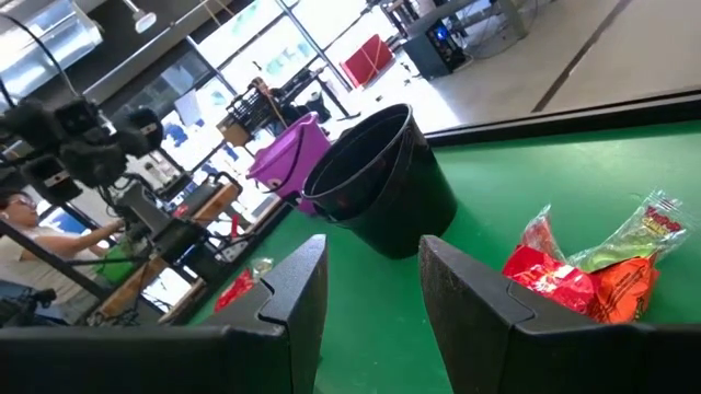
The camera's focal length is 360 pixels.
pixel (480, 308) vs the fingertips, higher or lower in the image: lower
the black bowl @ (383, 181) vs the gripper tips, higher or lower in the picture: higher
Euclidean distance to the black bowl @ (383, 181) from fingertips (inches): 8.6
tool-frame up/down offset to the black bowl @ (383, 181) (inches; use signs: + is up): -1.8
